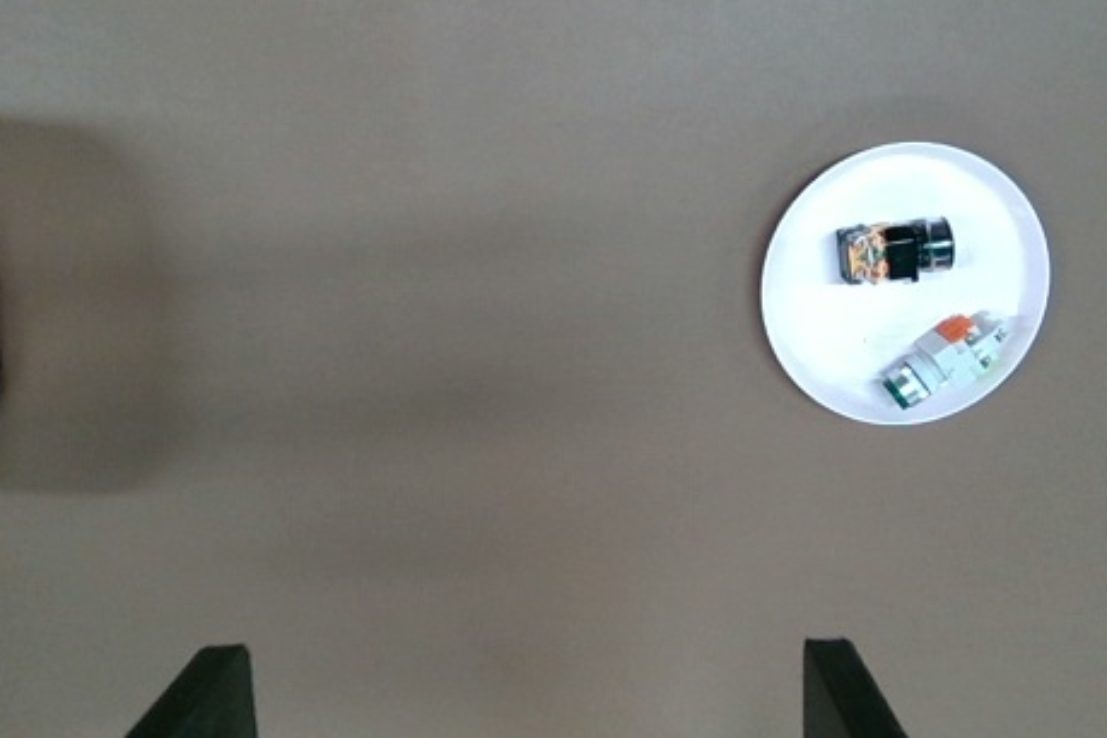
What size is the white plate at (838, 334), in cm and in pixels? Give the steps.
True size ≈ 18.4 cm
Opposite edges: (763, 283), (1047, 283)
Apparent size = 1047 - 763 = 284 px
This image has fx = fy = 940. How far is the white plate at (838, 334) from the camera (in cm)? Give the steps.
Distance = focal length · true size / apparent size = 940 · 18.4 / 284 = 60.9 cm
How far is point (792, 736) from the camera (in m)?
0.690
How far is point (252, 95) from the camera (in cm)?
59.2
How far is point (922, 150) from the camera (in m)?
0.584
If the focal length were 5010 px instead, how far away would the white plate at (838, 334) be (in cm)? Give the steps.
Distance = focal length · true size / apparent size = 5010 · 18.4 / 284 = 324.6 cm
